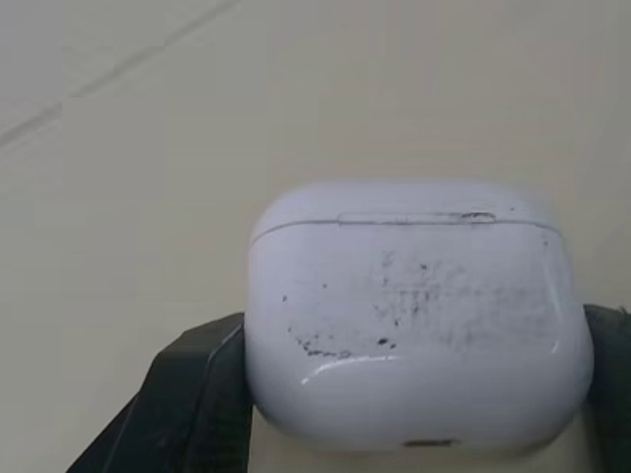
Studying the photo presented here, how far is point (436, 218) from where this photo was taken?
0.297 ft

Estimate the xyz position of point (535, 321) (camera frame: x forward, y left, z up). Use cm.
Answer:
(8.2, -2.9, -1.1)

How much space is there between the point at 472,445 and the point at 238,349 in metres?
0.034

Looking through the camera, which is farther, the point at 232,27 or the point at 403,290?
the point at 232,27

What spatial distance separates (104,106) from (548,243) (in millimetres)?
138

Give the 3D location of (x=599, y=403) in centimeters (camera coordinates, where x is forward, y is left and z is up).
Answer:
(8.3, -3.9, -2.3)

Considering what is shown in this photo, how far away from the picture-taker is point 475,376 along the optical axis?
79 millimetres

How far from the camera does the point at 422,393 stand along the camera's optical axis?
79 millimetres

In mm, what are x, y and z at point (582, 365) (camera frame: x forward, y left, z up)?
(82, -36, -17)

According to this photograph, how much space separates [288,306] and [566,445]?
4.7 cm

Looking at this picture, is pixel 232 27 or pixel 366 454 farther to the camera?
pixel 232 27

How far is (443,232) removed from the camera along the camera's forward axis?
3.51 inches

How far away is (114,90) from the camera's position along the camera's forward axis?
0.189 m

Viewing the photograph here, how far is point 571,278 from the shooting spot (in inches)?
3.43

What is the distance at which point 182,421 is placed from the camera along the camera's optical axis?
6.7 centimetres

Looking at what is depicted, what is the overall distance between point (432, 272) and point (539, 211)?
0.064 ft

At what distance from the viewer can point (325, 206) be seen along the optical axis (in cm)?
9.4

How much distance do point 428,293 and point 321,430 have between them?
0.023 m

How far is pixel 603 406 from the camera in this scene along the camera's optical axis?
0.082m

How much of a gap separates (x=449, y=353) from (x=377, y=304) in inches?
0.46
